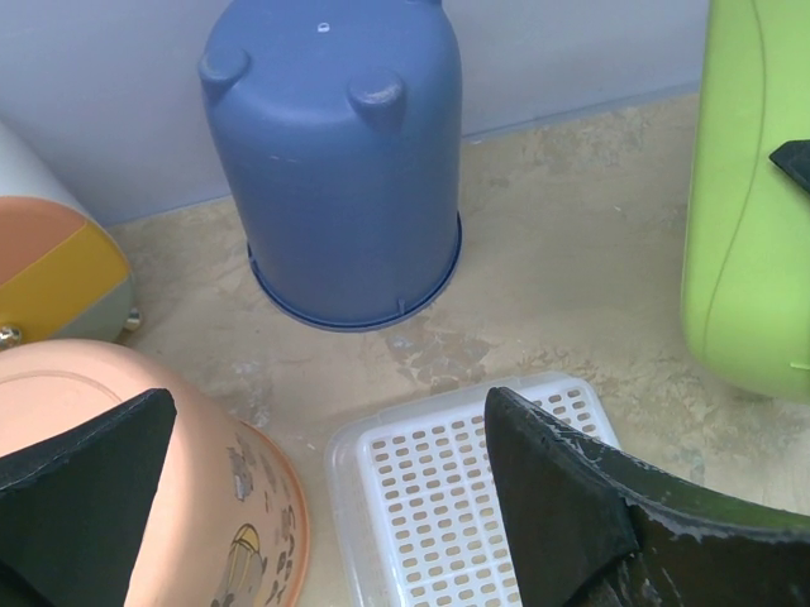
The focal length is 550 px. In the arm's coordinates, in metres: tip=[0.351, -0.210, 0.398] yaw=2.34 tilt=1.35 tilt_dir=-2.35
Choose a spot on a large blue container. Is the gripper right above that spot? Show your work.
Large blue container: pixel (329, 75)
Where the gripper would land: (373, 531)
Offset right in the picture ~ -0.020 m
Offset up in the picture ~ 0.266 m
Picture right, in the arm's axes = (cos(yaw), sin(yaw)) = (cos(2.34), sin(2.34)) = (-0.696, 0.718)
Picture up, in the arm's axes = (-sin(yaw), cos(yaw)) = (-0.718, -0.696)
Move = offset right * picture right + offset up * picture up = -0.020 * (-0.696, 0.718) + 0.266 * (-0.718, -0.696) = (-0.177, -0.199) m
New position = tip + move = (0.351, -0.210) + (-0.177, -0.199) = (0.174, -0.409) m
Distance to move = sqrt((-0.177)**2 + (-0.199)**2) = 0.266 m
Lined up (within 0.02 m)? 0.266 >= 0.02, so no
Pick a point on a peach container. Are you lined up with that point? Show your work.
Peach container: pixel (225, 543)
Where the gripper would land: (373, 531)
Offset right in the picture ~ -0.077 m
Offset up in the picture ~ -0.019 m
Picture right, in the arm's axes = (cos(yaw), sin(yaw)) = (cos(2.34), sin(2.34)) = (-0.696, 0.718)
Picture up, in the arm's axes = (-sin(yaw), cos(yaw)) = (-0.718, -0.696)
Move = offset right * picture right + offset up * picture up = -0.077 * (-0.696, 0.718) + (-0.019) * (-0.718, -0.696) = (0.067, -0.042) m
New position = tip + move = (0.351, -0.210) + (0.067, -0.042) = (0.418, -0.252) m
Distance to move = sqrt(0.067**2 + (-0.042)**2) = 0.079 m
Lined up (within 0.02 m)? 0.079 >= 0.02, so no
